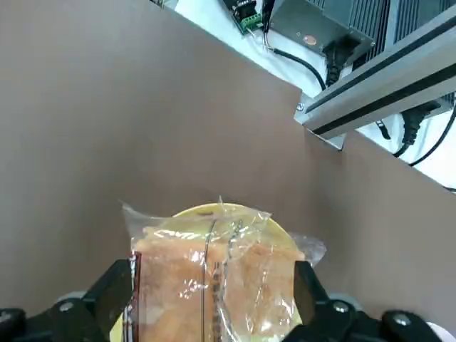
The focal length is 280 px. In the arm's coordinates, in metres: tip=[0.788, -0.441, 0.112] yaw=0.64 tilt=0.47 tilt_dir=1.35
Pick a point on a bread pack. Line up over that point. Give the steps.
Bread pack: at (213, 267)
Where the gripper would land: (203, 259)
Error right in the picture: about 0.007 m
Error up in the picture: about -0.006 m
Picture right, in the arm's axes = (cos(yaw), sin(yaw)) = (cos(0.64), sin(0.64)) = (0.802, 0.597)
Picture up, in the arm's axes = (-sin(yaw), cos(yaw)) = (-0.597, 0.802)
Move = error right * picture right + error up * picture up = 0.007 * (0.802, 0.597) + (-0.006) * (-0.597, 0.802) = (0.009, -0.001) m
Goal = tip + move = (0.788, -0.441) + (0.009, -0.001) = (0.797, -0.442) m
Distance to move = sqrt(0.009^2 + (-0.001)^2) = 0.009 m
Lined up already (within 0.02 m)? 0.009 < 0.02, so yes
